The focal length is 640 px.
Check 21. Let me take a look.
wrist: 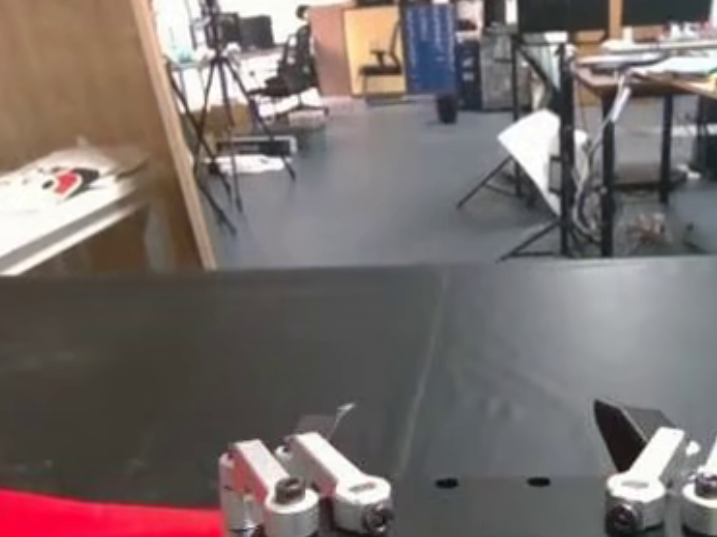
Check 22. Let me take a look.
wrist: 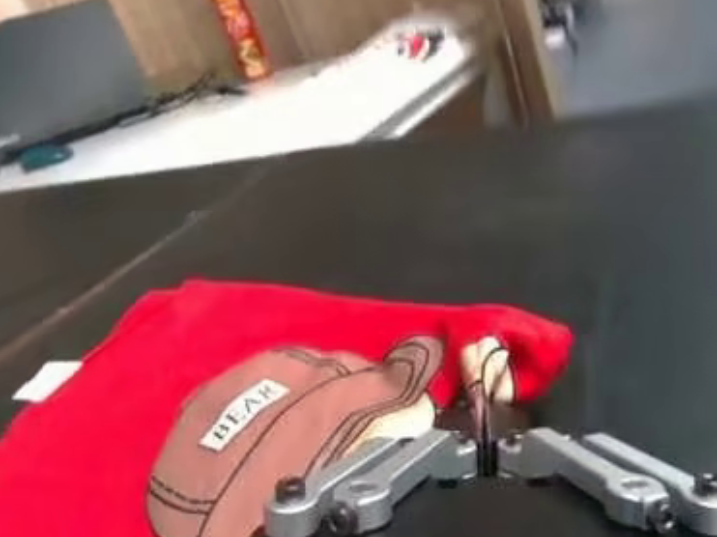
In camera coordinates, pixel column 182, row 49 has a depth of 193 cm.
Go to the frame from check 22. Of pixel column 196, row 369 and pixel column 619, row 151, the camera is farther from pixel column 619, row 151.
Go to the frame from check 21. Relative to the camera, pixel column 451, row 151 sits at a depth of 480 cm.
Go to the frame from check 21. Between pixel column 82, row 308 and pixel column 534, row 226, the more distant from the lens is pixel column 534, row 226.
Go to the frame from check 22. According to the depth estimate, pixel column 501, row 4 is 110 cm from the camera.
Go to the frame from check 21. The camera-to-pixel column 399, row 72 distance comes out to 698 cm.
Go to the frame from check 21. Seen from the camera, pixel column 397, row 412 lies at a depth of 42 cm.
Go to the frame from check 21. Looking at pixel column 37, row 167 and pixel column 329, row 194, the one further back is pixel column 329, row 194.
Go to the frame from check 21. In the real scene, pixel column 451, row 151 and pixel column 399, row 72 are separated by 254 cm, point to point.
